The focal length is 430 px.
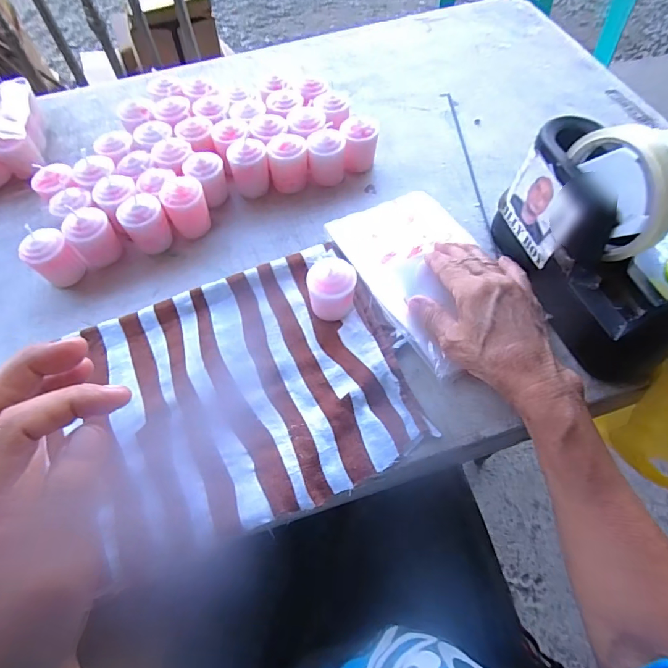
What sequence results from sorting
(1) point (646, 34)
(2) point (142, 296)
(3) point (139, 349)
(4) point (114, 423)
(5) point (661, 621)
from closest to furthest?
(5) point (661, 621), (4) point (114, 423), (3) point (139, 349), (2) point (142, 296), (1) point (646, 34)

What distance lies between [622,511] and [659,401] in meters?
0.13

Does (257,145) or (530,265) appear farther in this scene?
(257,145)

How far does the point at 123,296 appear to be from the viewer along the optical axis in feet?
1.27

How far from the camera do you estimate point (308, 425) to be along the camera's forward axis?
12.43 inches

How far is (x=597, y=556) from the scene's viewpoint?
26.7 cm

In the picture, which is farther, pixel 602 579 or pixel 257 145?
pixel 257 145

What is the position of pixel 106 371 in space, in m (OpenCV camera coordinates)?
(-0.182, 0.031, 0.335)

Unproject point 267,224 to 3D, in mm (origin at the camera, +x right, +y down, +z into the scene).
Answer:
(-67, -109, 428)

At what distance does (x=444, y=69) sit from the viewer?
1.867 feet

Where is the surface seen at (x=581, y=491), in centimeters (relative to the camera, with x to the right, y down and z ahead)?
(15.8, 10.1, 27.4)

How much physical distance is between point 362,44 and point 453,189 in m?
0.29

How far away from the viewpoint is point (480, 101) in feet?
1.74

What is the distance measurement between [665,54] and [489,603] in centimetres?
268.8

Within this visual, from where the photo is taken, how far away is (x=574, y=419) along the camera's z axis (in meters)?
0.28

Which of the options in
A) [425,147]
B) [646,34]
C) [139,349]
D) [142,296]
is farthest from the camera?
[646,34]

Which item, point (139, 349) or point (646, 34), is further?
point (646, 34)

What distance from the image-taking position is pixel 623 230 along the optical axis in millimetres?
300

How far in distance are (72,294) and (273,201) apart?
21.2cm

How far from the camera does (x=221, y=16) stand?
2.18 meters

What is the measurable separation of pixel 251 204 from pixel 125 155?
12.7cm

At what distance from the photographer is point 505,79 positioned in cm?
55.9

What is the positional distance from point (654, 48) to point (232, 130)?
2.57 m
